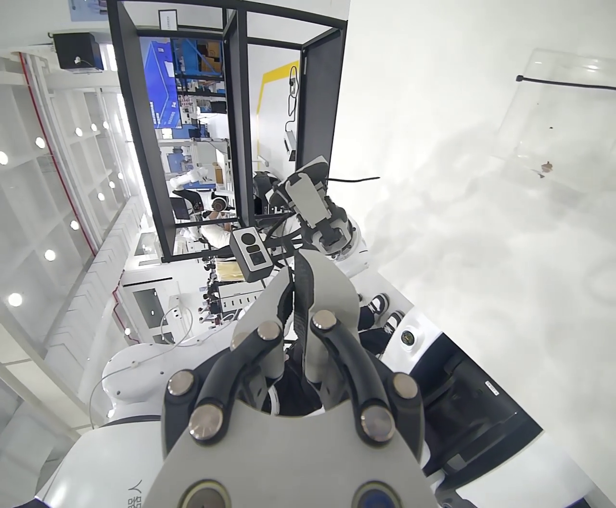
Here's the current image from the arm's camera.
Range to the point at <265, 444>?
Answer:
5.3 centimeters.
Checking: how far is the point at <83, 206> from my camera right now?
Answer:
385.2 centimeters.
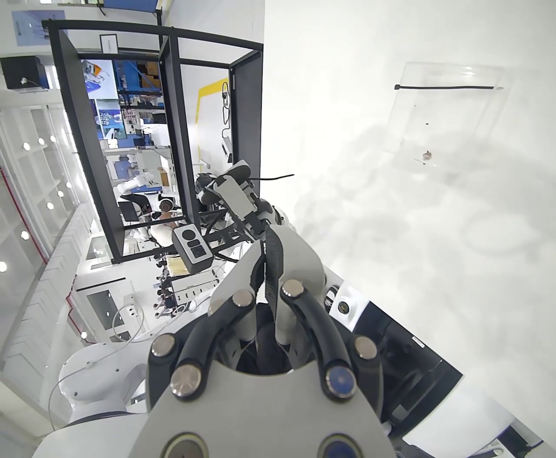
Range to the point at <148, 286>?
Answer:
433.8 centimeters.
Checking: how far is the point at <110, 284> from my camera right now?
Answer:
418.6 centimeters.
